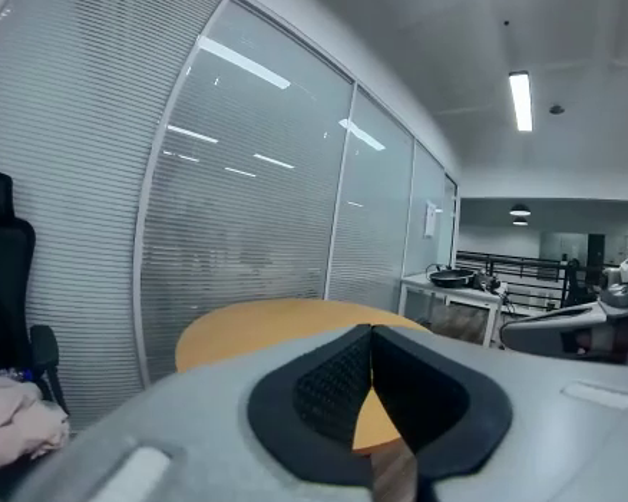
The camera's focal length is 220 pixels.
The distance from the camera to the point at (548, 73) is 1.18 m.
Relative to the camera, the table located at (268, 321) sits at a depth of 0.96 m.
The point at (442, 56) appears at a camera distance of 1.77 m.
From the lens, the point at (198, 161) is about 0.95 m away.
The point at (195, 256) is at a depth of 1.02 m.
